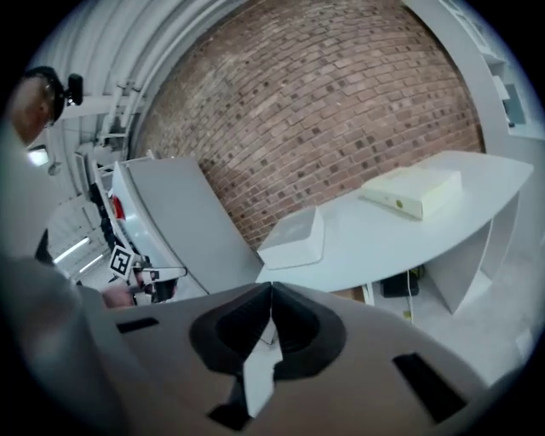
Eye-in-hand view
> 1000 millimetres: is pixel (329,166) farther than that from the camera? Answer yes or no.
no
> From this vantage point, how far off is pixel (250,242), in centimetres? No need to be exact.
It's about 110 centimetres away.
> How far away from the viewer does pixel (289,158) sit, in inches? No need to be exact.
It's 29 inches away.
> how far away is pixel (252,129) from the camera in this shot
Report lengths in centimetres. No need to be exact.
I'd say 71 centimetres.
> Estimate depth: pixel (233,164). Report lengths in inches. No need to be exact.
33 inches or so.
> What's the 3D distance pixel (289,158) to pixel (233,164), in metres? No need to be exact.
Roughly 0.40 metres.
